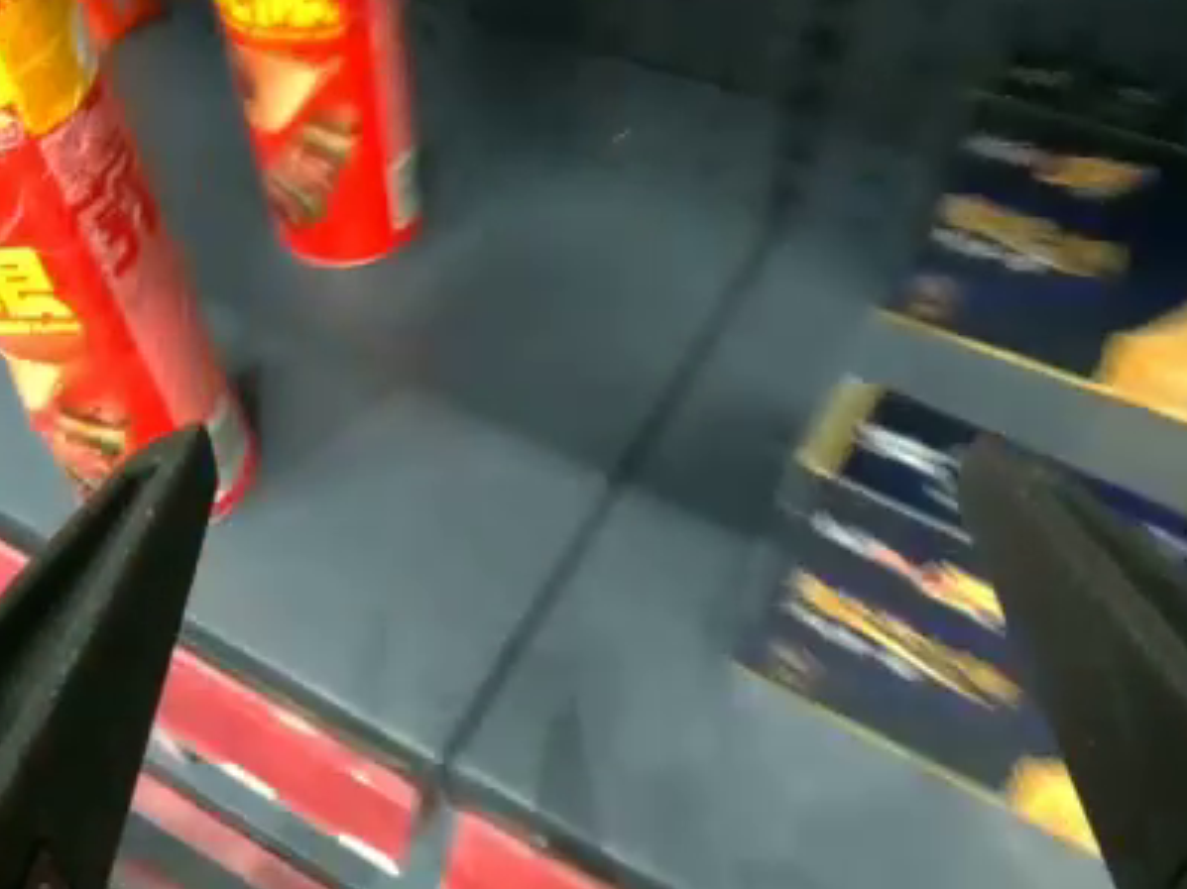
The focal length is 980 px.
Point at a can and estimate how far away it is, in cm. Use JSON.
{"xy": [307, 4], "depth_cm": 33.4}
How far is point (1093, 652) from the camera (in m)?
0.096
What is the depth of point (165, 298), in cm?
29.4
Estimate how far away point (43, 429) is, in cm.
31.5
